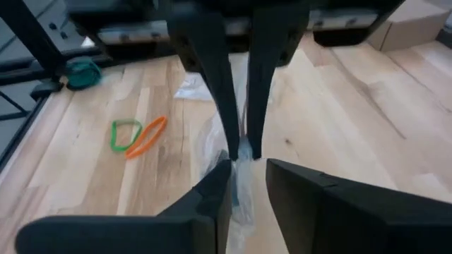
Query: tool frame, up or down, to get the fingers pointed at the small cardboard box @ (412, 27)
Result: Move the gripper up.
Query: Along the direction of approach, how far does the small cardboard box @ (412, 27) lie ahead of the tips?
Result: About 31.6 centimeters, forward only.
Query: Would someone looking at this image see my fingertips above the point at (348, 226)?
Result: Yes.
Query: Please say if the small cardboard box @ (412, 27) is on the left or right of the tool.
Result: Right!
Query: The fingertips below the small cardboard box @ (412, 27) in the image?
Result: Yes.
